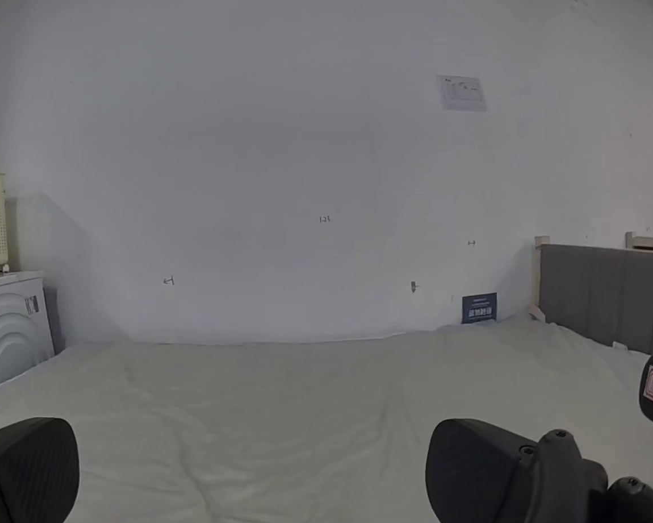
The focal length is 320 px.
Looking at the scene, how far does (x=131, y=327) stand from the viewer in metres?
1.191

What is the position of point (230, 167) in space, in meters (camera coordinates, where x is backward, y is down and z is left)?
(-1.179, -0.366, 0.359)

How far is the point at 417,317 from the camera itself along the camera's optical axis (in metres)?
1.279

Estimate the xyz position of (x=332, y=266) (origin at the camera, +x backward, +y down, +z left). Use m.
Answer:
(-1.237, 0.020, -0.023)

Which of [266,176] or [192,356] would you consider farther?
[266,176]

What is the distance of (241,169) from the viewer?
118.3 centimetres

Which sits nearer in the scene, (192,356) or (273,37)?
(192,356)

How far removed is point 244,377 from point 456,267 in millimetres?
924

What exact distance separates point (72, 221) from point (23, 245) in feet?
1.224

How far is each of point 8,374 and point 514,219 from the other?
2.140 m

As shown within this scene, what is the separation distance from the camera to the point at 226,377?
847 millimetres

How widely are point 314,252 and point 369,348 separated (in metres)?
0.410

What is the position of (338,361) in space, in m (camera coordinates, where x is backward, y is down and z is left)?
(-0.977, 0.308, -0.044)

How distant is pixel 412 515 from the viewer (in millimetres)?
374

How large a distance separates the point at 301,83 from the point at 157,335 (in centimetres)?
120.3

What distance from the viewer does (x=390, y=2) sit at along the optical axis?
117.1cm

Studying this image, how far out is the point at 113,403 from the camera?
0.621 metres

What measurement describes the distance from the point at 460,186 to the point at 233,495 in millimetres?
1280

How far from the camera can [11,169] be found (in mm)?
1069

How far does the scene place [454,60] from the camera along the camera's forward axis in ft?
3.994
